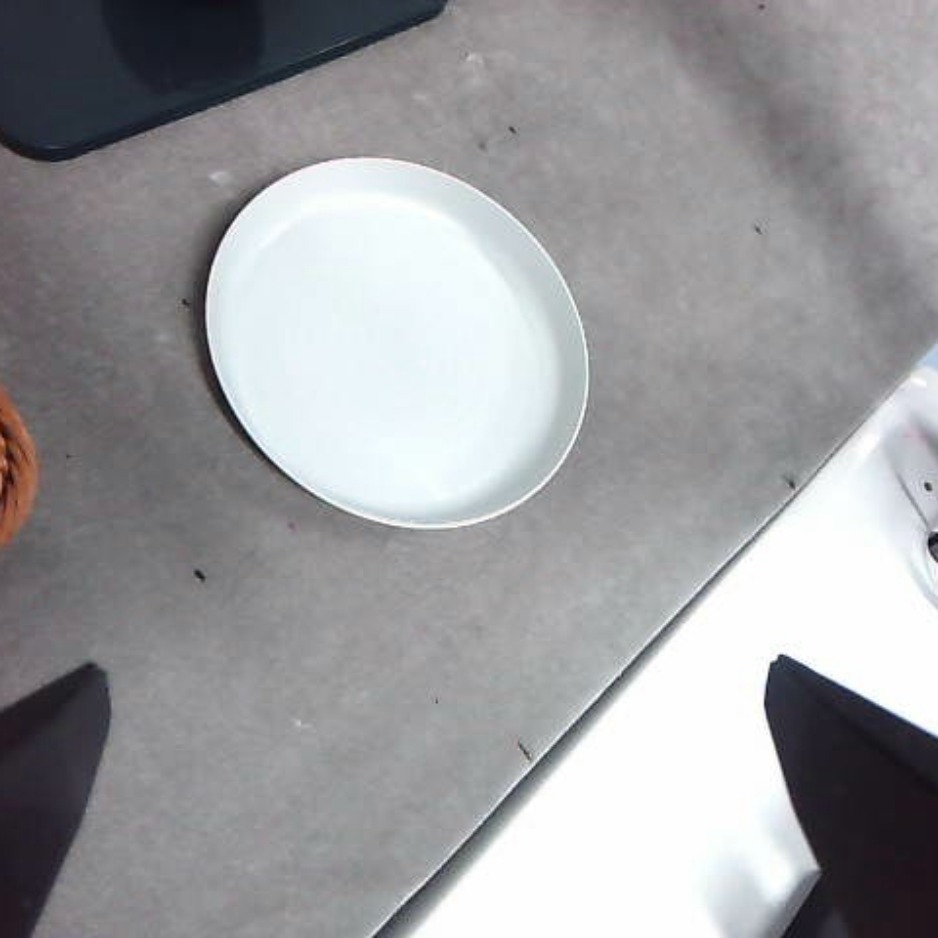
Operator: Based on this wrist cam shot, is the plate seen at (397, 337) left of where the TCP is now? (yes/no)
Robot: Yes
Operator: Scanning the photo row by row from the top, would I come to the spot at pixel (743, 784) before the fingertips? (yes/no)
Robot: No
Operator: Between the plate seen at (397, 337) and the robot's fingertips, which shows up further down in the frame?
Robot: The robot's fingertips
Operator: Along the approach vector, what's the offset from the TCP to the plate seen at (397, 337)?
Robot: ~318 mm
